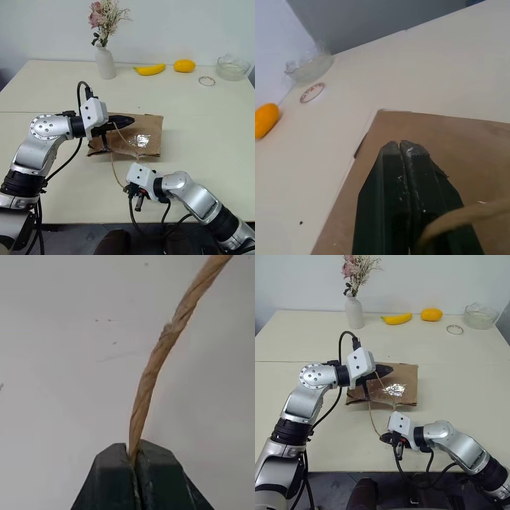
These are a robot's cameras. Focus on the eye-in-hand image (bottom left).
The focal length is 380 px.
depth at point 132,356 (cm): 11.7
depth at point 7,423 (cm): 11.4
depth at point 102,371 (cm): 11.8
depth at point 59,464 (cm): 10.4
depth at point 128,342 (cm): 12.1
depth at point 84,360 (cm): 12.2
point 69,443 camera distance (cm): 10.7
